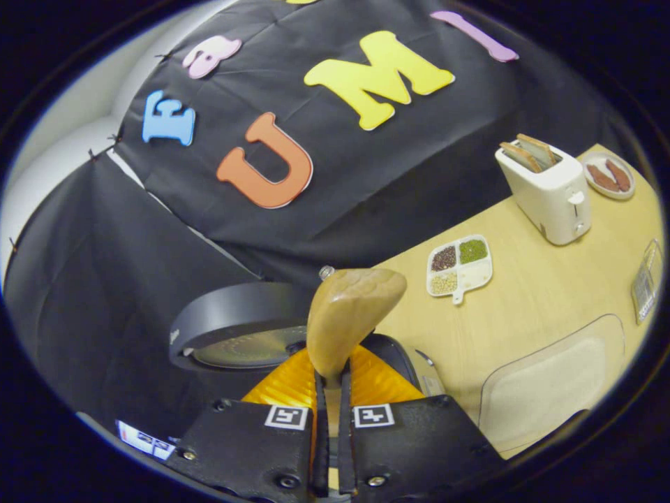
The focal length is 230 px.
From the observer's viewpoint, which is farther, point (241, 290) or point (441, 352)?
point (441, 352)

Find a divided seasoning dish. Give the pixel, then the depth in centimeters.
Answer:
(458,265), 46.7 centimeters

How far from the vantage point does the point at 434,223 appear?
672 millimetres

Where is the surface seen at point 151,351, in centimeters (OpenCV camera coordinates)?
(-81.9, 50.9, 64.8)

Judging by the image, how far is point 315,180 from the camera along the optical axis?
65.6 cm

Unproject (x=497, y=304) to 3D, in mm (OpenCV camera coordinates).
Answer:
(315, 112, 337)

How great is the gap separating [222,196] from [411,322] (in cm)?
70.5

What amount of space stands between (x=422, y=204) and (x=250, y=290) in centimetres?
63.3

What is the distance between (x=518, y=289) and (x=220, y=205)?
0.863 metres

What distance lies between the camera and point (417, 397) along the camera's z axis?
0.075 metres

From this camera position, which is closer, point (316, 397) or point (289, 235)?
point (316, 397)

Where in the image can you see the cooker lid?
(242, 335)

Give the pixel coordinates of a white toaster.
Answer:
(546, 188)

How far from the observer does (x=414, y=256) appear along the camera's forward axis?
640mm

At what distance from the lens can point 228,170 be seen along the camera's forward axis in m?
0.621

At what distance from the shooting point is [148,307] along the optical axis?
29.38 inches

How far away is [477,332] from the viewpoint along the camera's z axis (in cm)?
33.3

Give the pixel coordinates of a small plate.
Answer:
(608, 176)

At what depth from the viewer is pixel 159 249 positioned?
753mm

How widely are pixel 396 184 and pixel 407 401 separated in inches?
25.48

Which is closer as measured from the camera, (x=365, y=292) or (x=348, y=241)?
(x=365, y=292)
